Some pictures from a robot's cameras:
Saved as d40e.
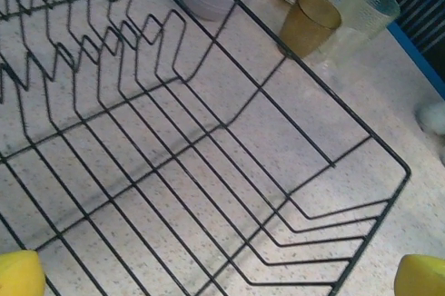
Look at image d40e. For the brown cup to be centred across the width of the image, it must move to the left.
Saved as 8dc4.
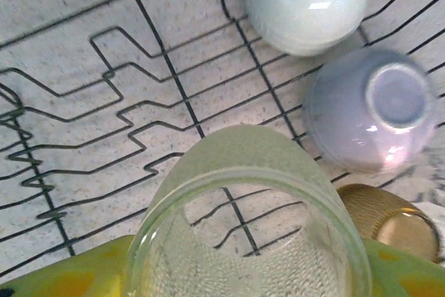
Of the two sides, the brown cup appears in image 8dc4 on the right.
